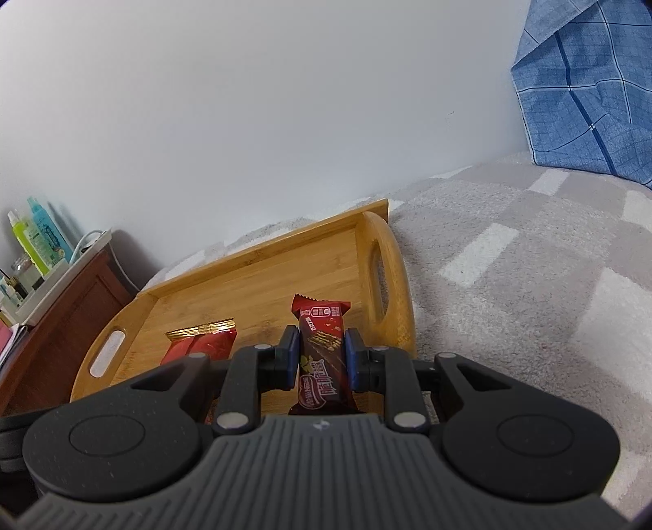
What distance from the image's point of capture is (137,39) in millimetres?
336

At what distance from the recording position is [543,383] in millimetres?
121

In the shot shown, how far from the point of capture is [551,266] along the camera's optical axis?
180 millimetres

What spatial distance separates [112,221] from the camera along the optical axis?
56.3 centimetres

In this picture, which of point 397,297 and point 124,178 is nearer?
point 397,297

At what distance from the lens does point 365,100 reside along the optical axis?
1.292ft

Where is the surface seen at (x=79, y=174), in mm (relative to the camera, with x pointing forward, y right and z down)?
(495, -540, -190)

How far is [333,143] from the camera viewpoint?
0.437 meters

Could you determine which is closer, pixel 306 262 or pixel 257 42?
pixel 306 262

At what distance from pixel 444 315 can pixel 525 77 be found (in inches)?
15.59

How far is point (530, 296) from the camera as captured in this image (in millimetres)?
170

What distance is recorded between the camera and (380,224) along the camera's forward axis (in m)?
0.247

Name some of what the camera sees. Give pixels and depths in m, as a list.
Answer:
- chocolate bar (322,347): 0.137 m

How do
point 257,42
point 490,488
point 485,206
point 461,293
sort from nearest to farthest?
point 490,488
point 461,293
point 485,206
point 257,42

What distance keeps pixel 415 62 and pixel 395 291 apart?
0.355m

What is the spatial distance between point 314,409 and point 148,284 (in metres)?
0.550

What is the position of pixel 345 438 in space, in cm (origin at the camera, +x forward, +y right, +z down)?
(5.1, 0.4, 3.4)

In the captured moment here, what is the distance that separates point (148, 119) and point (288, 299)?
423 millimetres
